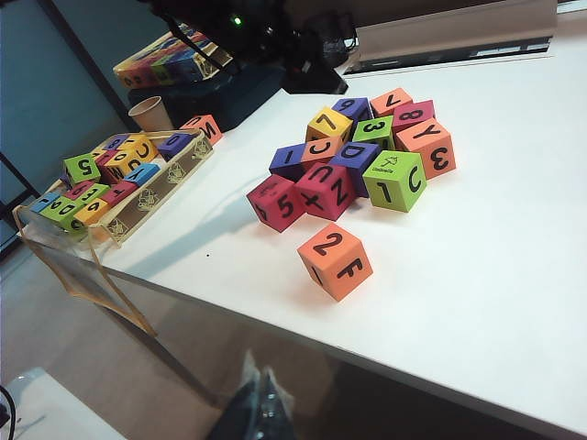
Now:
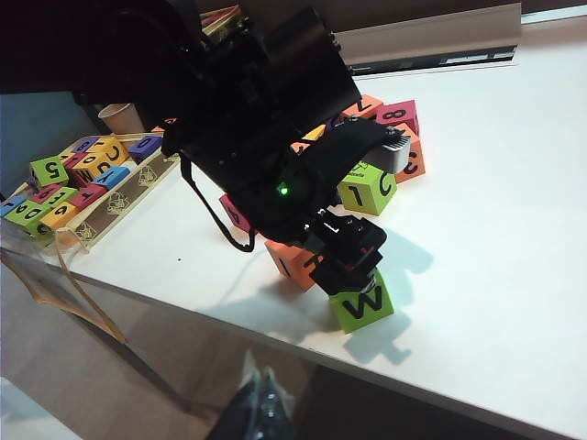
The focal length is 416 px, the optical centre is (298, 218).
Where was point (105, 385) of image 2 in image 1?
[135, 377]
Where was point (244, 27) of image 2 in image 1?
moved
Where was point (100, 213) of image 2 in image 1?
[131, 209]
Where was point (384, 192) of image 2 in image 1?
[414, 188]
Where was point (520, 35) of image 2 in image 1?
[556, 25]
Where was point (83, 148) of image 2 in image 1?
[113, 145]
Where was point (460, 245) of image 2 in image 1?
[494, 243]
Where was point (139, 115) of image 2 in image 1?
[168, 114]
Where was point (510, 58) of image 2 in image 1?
[545, 49]
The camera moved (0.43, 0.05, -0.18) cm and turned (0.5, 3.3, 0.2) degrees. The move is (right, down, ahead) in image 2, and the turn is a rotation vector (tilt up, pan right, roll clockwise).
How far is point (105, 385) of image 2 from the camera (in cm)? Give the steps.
In image 1: (135, 377)
Lens distortion: small
Corrected for the turn = (135, 377) rotated by (-0.5, -3.3, -0.2) degrees = (107, 386)
Disparity in x = 107 − 105 = 2 px, too small to triangulate
Estimated depth ≈ 143.8 cm
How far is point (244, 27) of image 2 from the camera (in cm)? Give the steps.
In image 1: it moved, so can't triangulate
Estimated depth ≈ 22.9 cm
